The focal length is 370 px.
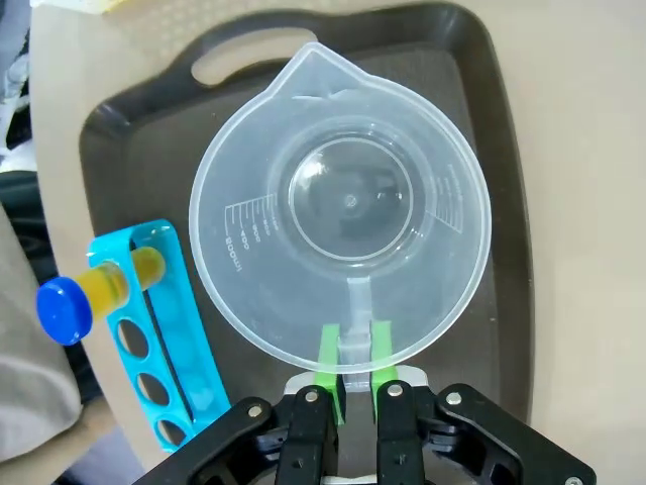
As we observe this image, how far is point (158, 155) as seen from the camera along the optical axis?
0.788 feet

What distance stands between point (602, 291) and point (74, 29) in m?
0.491

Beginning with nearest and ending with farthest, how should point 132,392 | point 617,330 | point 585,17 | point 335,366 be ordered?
point 335,366
point 585,17
point 617,330
point 132,392

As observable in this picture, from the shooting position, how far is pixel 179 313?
233 mm

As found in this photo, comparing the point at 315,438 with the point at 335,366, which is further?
the point at 335,366

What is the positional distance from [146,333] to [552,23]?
1.116ft

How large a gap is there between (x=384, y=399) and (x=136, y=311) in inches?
6.53

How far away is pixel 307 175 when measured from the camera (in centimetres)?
20.1

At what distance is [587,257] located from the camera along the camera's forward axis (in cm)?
21.6

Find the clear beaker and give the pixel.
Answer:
(344,202)

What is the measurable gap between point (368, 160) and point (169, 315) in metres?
0.159

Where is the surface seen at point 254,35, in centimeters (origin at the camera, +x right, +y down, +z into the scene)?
(-4.7, -13.9, 21.0)

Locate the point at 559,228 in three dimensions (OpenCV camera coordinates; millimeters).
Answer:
(160, -13, 216)

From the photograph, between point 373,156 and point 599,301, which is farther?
point 599,301

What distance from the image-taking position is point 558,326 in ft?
0.753

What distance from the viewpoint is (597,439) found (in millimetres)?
244

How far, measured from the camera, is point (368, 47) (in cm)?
20.5

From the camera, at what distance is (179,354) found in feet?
0.739
